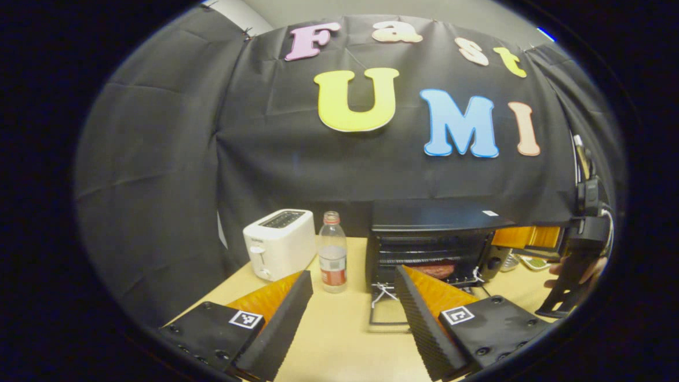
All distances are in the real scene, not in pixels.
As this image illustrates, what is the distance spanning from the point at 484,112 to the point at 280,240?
933 millimetres

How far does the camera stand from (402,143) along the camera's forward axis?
64.6 centimetres

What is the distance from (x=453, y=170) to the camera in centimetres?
62.4

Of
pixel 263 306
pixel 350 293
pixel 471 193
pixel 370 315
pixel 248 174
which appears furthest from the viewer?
pixel 248 174

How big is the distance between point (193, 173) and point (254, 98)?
1.556ft

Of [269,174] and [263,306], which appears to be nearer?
[263,306]

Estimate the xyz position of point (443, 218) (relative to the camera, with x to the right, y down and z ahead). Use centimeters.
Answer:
(23.2, 7.2, 36.4)

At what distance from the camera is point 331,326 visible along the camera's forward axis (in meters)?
0.28

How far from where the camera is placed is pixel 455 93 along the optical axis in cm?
57.2

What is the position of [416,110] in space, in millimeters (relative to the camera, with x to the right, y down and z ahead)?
(298, -356, 613)

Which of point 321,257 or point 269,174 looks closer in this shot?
point 321,257

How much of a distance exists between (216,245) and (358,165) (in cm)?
76.4

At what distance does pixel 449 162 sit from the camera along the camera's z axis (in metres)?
0.62

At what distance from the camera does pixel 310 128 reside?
694 mm

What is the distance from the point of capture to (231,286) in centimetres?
38.2

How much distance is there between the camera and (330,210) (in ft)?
2.42

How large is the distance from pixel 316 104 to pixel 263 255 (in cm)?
64.9

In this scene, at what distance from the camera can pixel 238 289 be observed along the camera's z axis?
375 mm

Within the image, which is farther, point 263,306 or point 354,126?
point 354,126

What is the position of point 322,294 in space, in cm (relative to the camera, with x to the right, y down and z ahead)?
(-4.5, 29.0, 39.3)

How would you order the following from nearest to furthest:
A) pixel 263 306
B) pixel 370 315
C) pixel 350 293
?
pixel 263 306
pixel 370 315
pixel 350 293

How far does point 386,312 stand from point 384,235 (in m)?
0.20

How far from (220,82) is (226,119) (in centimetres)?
24.4
